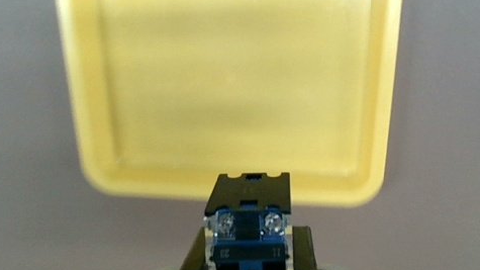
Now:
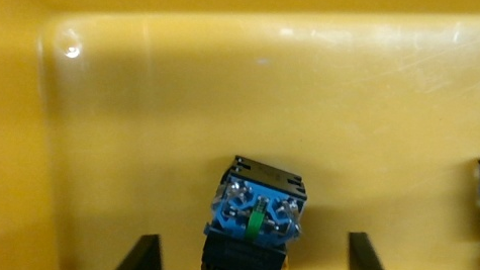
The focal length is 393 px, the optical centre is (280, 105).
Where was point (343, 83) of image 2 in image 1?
[219, 5]
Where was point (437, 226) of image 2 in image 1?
[265, 71]
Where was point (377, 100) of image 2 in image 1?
[235, 13]
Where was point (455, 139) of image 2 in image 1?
[270, 31]
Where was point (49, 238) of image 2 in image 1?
[99, 72]
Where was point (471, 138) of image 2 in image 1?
[277, 30]
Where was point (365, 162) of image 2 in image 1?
[231, 41]
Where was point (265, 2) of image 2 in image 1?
out of view
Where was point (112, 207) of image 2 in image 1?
[125, 59]
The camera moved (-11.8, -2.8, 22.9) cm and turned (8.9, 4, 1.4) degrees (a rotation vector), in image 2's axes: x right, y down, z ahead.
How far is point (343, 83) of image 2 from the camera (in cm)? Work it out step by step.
In image 1: (219, 5)
Lens distortion: small
Without the rotation = (219, 5) rotated by (-8.9, -4, -1.4) degrees = (191, 69)
Disparity in x = 191 - 343 = -152 px
Pixels from centre = 191 - 280 = -89 px
Depth = (focal length * move right - pixels from centre * move ahead) / disparity = (393 * (-11.8) - (-89) * 22.9) / (-152) = (-4637.4 - (-2038.1)) / (-152) = -2599.3 / (-152) = 17.1 cm
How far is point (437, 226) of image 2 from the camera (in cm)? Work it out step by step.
In image 1: (265, 71)
Lens distortion: small
Without the rotation = (265, 71) rotated by (-8.9, -4, -1.4) degrees = (237, 133)
Disparity in x = 237 - 437 = -200 px
Pixels from centre = 237 - 280 = -43 px
Depth = (focal length * move right - pixels from centre * move ahead) / disparity = (393 * (-11.8) - (-43) * 22.9) / (-200) = (-4637.4 - (-984.7)) / (-200) = -3652.7 / (-200) = 18.3 cm
